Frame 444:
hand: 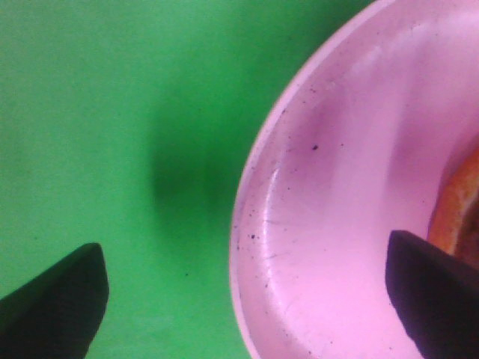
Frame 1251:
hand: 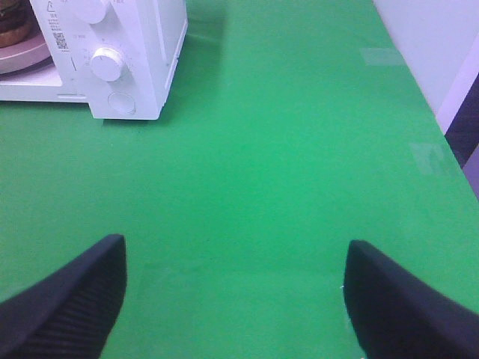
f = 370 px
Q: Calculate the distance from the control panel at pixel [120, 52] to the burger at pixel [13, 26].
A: My estimate is 10.1in.
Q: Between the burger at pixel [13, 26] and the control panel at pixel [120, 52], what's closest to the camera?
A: The control panel is closer.
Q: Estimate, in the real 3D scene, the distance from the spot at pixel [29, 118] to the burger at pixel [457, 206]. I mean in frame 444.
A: It comes to 6.7in.
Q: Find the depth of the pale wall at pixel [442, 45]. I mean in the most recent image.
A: It's roughly 21.1in from the lens.
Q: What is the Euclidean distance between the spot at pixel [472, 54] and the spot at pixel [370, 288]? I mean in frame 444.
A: Around 4.2in, point to point.
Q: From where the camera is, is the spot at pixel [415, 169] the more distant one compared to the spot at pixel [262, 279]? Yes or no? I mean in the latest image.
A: Yes.
